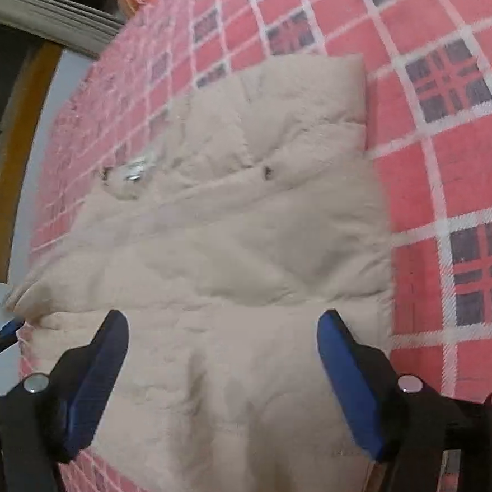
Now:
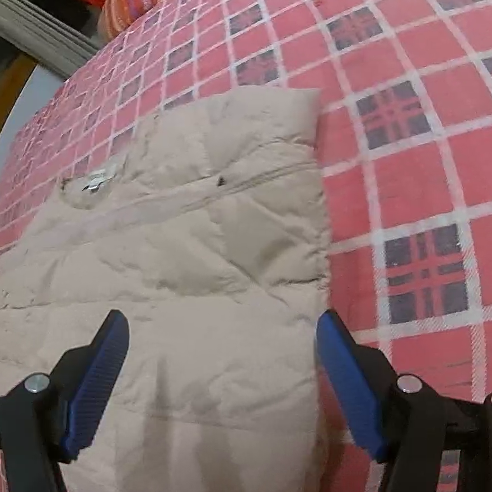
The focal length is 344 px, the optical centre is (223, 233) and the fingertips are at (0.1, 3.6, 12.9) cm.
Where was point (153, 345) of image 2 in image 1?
[210, 356]
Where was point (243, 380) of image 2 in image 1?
[302, 396]
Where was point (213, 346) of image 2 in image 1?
[270, 359]
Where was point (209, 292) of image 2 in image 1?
[265, 302]
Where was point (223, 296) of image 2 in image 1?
[280, 306]
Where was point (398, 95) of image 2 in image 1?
[452, 56]
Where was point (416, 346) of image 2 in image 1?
[482, 352]
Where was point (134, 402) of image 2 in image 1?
[195, 413]
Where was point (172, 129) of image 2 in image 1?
[207, 111]
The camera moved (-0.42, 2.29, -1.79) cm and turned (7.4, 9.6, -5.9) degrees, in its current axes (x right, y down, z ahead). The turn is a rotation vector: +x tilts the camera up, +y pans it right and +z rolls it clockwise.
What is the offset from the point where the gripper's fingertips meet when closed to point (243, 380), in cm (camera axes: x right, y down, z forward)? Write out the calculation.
Same point in image 1: (302, 396)
Lens distortion: too large to triangulate
Depth by eye ~ 14.7 cm
Right of the camera ~ 0.9 cm
Down from the camera ~ 6.7 cm
Offset = (right, down, depth) - fingertips = (0.9, 6.7, 14.7) - (0.1, 3.6, 12.9) = (0.8, 3.1, 1.8) cm
Between the fingers? no
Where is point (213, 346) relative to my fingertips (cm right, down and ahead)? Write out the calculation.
Same point in image 1: (270, 359)
Lens distortion: small
Without the rotation = (270, 359) rotated by (-7.4, -9.6, 5.9) degrees = (197, 413)
Shift in y = 413 - 346 = 67 px
Pixels from centre = 413 - 233 = 180 px
Depth = (focal length * move down - pixels from centre * move ahead) / shift = (344 * 2.29 - 180 * (-1.79)) / 67 = (787.76 - (-322.2)) / 67 = 1109.96 / 67 = 16.6 cm
Right of the camera ~ -0.5 cm
Down from the camera ~ 5.7 cm
Offset = (right, down, depth) - fingertips = (-0.5, 5.7, 16.6) - (0.1, 3.6, 12.9) = (-0.6, 2.1, 3.7) cm
Between the fingers? no
